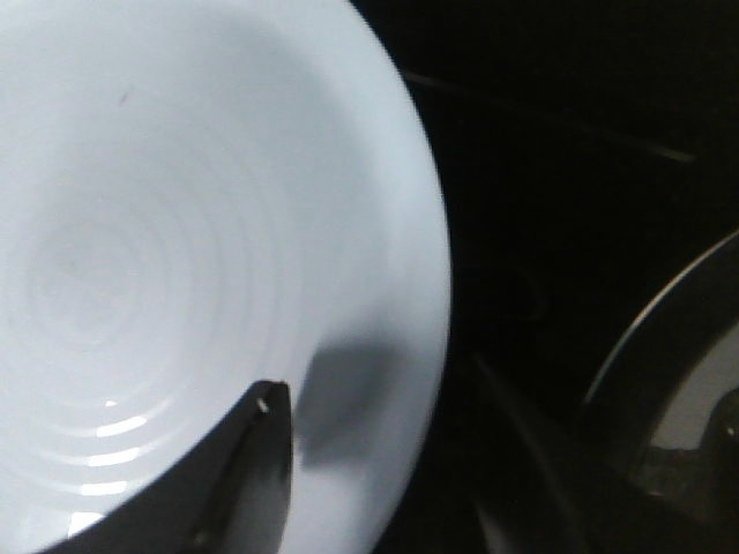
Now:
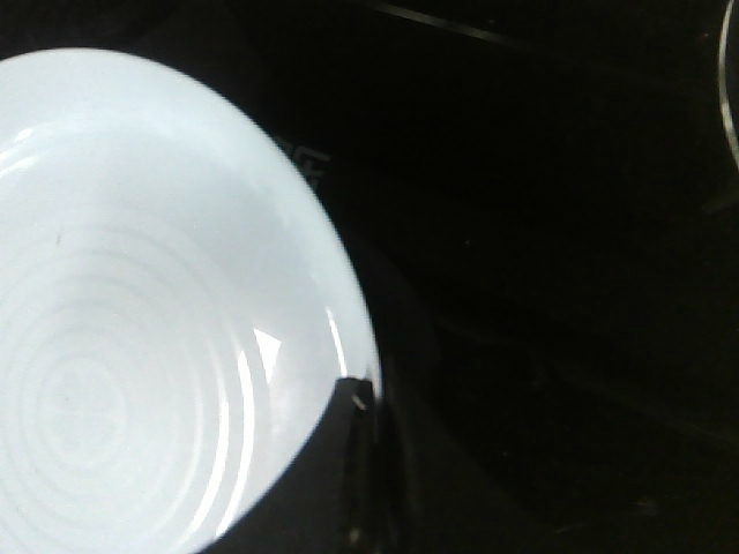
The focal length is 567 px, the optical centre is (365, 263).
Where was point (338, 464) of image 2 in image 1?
on the gripper
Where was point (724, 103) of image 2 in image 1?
out of view
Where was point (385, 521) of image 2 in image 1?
on the gripper
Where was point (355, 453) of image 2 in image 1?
on the gripper
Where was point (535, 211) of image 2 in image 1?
out of view
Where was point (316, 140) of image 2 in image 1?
out of view
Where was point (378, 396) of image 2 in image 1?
on the gripper
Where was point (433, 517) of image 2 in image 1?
on the gripper
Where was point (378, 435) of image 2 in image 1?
on the gripper
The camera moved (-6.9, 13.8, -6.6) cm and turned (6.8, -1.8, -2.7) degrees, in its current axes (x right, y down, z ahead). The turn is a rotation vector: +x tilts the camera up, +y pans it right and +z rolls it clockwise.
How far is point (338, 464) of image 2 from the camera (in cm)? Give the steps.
Match in image 1: it moves with the camera, so can't triangulate
Estimated depth: about 8.1 cm
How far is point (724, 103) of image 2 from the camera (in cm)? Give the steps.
Match in image 1: out of view, so can't triangulate
Estimated depth: about 17.0 cm
